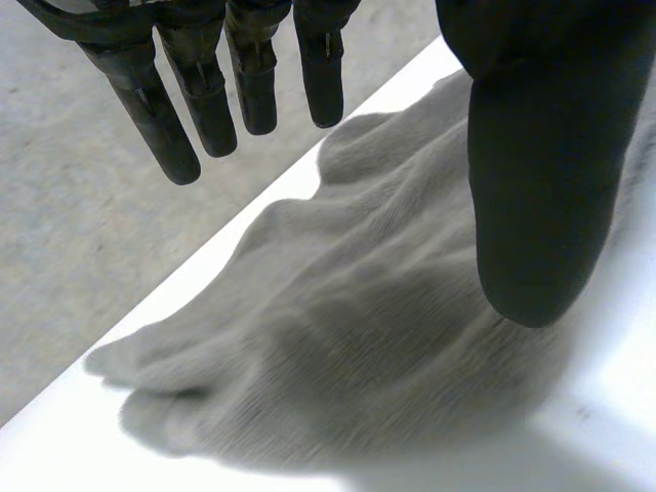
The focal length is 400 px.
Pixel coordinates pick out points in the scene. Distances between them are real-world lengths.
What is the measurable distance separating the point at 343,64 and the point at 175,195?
385mm

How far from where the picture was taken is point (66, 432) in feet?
1.40

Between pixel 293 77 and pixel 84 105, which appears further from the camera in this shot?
pixel 293 77

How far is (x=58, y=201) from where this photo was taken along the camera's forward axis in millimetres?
564

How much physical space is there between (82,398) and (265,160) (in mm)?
438

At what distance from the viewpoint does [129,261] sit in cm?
61.7

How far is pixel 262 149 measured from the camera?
2.264ft

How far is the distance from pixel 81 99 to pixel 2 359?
15.01 inches

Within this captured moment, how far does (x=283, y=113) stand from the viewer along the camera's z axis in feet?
2.29

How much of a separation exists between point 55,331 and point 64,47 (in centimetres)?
40.0

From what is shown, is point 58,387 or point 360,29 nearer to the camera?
point 58,387

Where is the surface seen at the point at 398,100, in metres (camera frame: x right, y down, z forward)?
(0.106, -0.229, 0.617)

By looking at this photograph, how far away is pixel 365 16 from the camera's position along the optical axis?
0.74 metres

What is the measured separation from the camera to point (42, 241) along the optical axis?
1.844 feet

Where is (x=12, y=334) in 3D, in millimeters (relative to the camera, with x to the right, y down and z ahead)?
(-445, 120, 562)

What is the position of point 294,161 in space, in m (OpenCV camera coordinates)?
(-0.061, -0.157, 0.720)

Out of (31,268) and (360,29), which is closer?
(31,268)

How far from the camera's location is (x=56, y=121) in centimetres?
55.1

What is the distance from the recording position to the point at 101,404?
423 mm

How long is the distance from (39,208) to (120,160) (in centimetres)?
12.6

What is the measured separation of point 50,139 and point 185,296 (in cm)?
28.9
